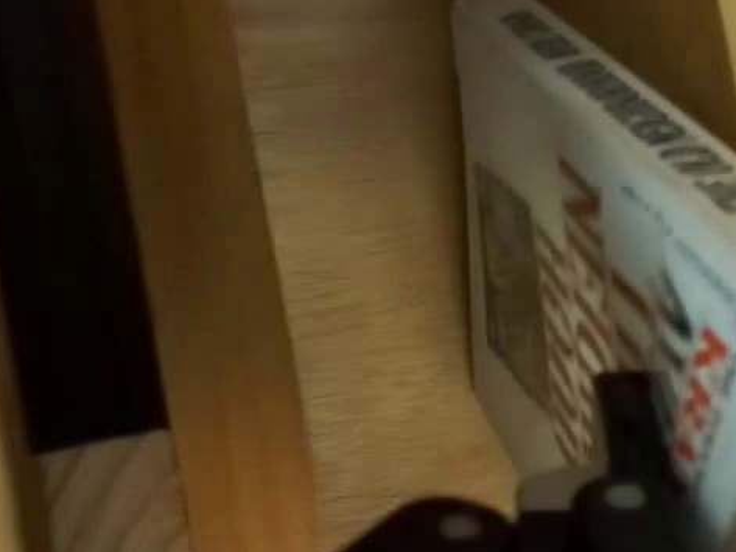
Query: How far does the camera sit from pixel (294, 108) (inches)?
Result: 12.3
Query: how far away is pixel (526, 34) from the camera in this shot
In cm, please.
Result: 21.6
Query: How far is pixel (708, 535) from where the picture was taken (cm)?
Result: 12.8
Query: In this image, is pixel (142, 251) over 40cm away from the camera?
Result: No.
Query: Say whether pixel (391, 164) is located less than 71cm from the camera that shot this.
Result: Yes.
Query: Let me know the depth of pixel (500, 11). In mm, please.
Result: 231
